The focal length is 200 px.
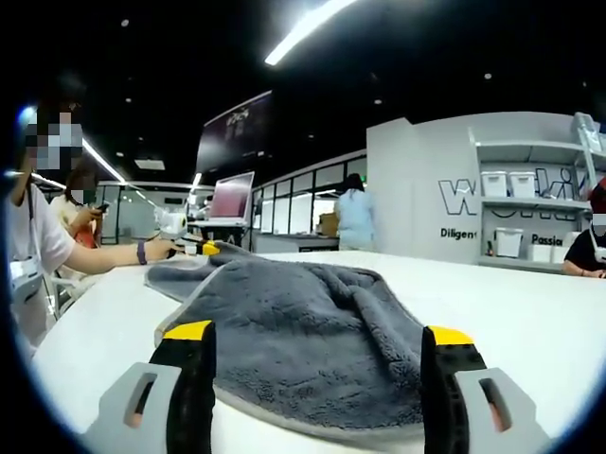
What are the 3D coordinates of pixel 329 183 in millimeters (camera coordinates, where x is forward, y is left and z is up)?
(4417, -341, 1200)

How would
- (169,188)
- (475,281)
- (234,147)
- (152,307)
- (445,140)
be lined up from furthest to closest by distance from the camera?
(169,188) > (445,140) > (234,147) > (475,281) > (152,307)

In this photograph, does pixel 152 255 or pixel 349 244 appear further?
pixel 349 244

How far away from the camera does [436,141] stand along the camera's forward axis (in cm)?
217.6

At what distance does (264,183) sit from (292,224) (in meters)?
1.885

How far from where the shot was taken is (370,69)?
1.597 m

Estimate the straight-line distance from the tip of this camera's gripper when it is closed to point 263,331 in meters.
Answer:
0.093

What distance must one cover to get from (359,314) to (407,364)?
0.120 metres

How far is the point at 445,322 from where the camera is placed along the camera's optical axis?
211 mm

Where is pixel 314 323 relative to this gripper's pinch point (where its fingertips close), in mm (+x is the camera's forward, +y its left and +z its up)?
(66, 11, -34)

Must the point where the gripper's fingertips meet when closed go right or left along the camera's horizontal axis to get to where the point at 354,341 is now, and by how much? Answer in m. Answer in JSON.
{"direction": "right", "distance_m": 0.028}

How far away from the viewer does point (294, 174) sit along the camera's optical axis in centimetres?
528.2

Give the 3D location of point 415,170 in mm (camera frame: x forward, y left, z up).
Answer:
(2362, -1346, 894)

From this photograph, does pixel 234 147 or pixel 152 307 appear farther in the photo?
pixel 234 147

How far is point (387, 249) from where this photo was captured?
8.599 feet

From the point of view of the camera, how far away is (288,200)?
549.3cm

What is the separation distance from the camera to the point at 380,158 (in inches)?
106.65

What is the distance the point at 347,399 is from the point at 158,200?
22.031 feet

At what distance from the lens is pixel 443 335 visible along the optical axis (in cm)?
8.2

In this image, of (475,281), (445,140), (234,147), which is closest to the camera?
(475,281)

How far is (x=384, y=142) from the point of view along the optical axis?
2.639 m

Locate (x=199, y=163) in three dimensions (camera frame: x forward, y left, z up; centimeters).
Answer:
(100.2, 69.0, 44.3)

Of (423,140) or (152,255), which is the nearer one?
(152,255)

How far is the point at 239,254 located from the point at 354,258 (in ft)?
1.710

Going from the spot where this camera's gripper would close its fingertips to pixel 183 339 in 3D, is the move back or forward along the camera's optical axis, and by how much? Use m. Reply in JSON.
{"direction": "back", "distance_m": 0.054}

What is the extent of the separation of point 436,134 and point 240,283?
302.9 centimetres

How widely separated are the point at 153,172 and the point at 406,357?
6493mm
